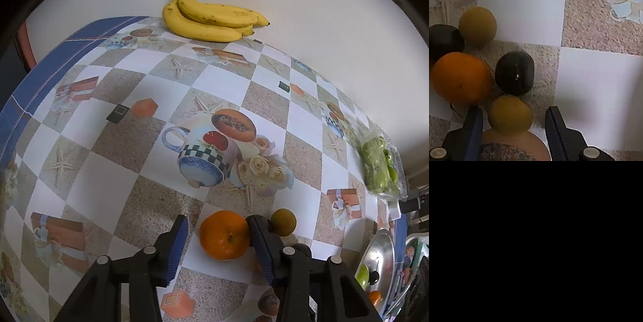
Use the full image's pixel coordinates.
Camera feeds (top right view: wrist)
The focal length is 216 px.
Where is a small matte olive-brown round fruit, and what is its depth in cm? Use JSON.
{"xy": [510, 114], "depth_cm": 11.3}
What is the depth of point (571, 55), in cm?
13.4
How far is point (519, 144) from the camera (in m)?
0.126
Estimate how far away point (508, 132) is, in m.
0.114
